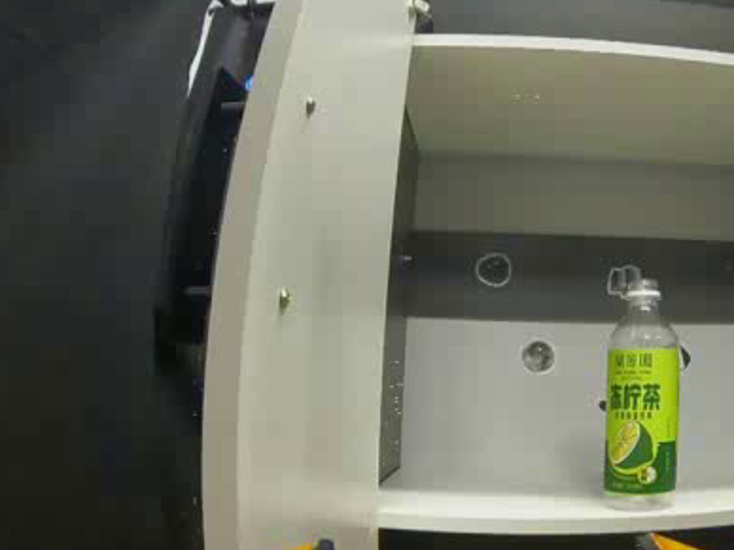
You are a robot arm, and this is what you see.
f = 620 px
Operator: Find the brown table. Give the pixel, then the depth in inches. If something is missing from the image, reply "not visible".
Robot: not visible
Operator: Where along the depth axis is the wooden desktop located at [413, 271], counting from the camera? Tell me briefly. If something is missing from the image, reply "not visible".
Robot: not visible
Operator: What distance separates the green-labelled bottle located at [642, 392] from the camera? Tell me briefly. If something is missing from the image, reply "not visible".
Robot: Approximately 16.5 in.
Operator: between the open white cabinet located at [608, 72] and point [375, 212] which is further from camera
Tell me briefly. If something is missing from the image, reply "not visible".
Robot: The more distant is the open white cabinet located at [608, 72].
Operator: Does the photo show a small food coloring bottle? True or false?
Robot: False
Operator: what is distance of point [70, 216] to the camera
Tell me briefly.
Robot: It's 35.6 in away.
